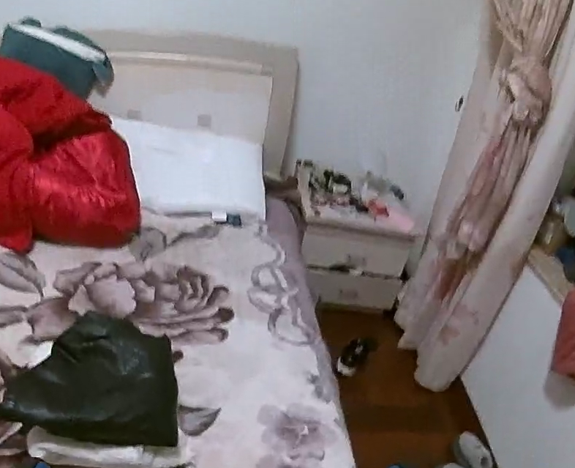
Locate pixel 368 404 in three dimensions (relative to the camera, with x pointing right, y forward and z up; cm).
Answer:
(33.2, 166.8, -65.0)

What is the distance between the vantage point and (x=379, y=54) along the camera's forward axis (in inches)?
70.71

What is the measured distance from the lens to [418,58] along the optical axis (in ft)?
5.967

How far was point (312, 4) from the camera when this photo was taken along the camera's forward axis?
5.395 feet

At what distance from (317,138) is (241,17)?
24.48 inches

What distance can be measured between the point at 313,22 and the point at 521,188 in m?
0.987

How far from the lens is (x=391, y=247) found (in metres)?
1.938

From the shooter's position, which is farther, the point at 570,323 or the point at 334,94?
the point at 334,94

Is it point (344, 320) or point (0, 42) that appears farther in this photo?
point (344, 320)

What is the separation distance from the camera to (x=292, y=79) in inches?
71.41

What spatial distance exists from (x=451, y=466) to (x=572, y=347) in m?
0.623

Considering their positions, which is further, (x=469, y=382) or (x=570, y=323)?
(x=469, y=382)

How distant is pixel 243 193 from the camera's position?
161.8cm

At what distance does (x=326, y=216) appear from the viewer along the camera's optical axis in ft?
6.019

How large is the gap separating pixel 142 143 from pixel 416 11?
1251 millimetres

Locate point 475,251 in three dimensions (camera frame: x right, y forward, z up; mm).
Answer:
(714, 1615, -35)

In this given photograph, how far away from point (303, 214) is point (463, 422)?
1.089 metres

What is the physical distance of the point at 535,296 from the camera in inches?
59.09

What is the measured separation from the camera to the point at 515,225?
4.880 feet

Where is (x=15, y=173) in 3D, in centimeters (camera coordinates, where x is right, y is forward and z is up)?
(-74.7, 111.0, 21.0)

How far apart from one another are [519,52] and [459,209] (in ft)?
2.134
